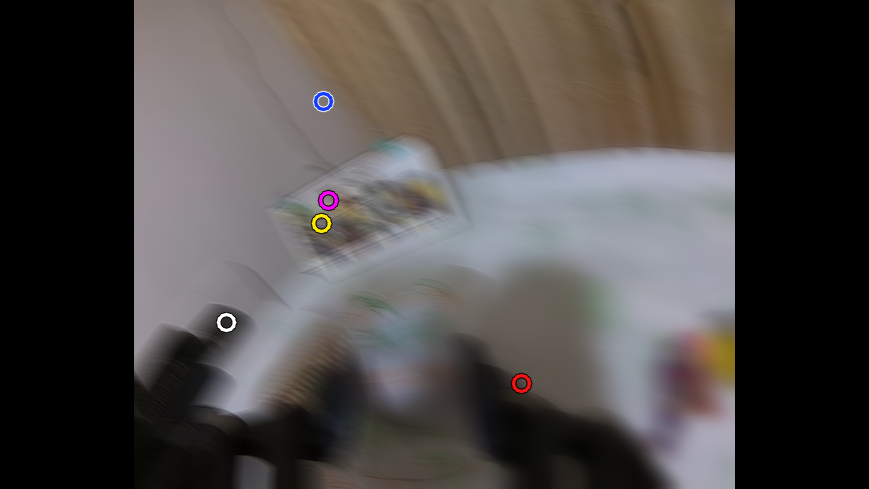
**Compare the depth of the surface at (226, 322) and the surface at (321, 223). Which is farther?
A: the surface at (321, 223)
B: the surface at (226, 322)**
A

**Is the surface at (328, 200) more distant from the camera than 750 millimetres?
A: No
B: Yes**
A

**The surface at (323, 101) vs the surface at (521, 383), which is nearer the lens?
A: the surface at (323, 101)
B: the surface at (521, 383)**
B

